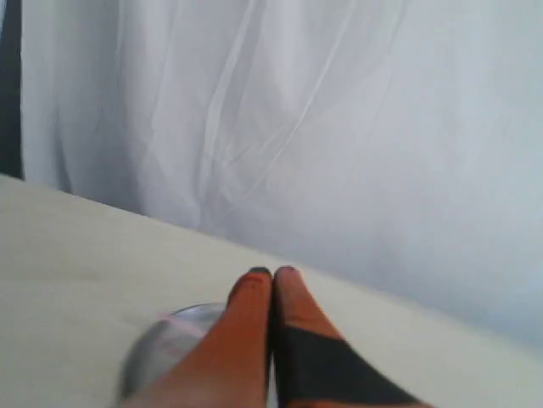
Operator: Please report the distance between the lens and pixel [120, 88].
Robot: 744 mm or so.
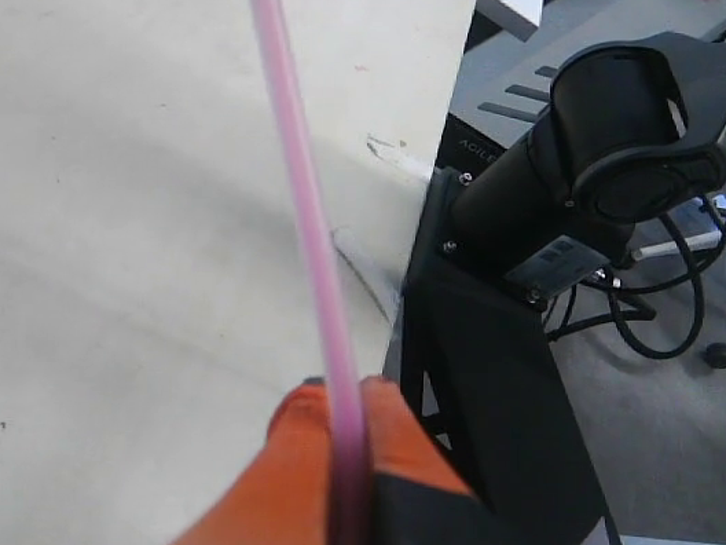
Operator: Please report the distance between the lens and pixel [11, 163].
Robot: 372 mm or so.
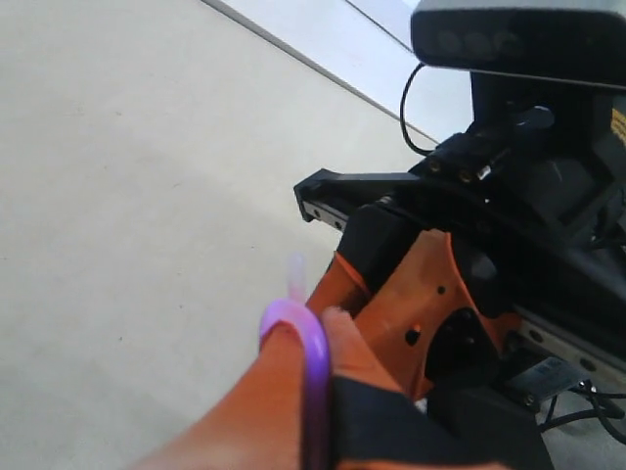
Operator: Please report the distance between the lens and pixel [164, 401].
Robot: 329 mm or so.
